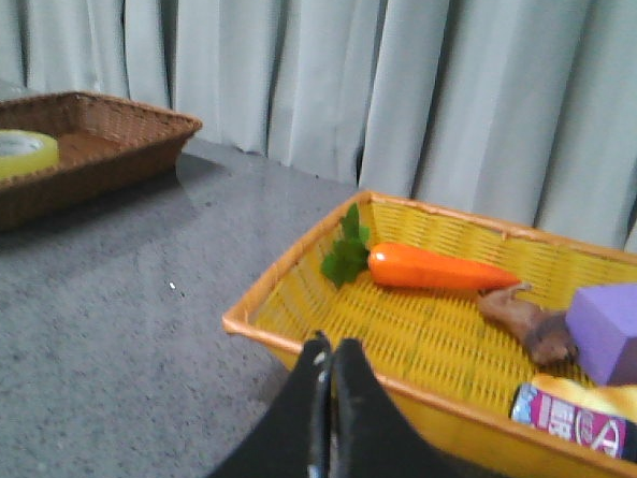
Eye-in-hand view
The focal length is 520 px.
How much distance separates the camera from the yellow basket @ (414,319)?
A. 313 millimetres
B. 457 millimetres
B.
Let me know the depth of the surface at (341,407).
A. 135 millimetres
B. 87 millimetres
B.
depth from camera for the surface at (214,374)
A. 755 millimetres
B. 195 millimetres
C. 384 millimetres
C.
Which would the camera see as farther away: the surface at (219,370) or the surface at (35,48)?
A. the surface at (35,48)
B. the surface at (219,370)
A.
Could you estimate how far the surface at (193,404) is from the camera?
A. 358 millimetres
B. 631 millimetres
A.
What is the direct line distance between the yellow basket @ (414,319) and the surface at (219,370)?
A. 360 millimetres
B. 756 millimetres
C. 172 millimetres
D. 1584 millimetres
C.
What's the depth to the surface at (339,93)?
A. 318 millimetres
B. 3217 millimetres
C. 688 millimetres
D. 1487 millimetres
C.
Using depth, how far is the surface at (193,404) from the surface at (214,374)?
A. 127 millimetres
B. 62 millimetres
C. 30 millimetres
C.
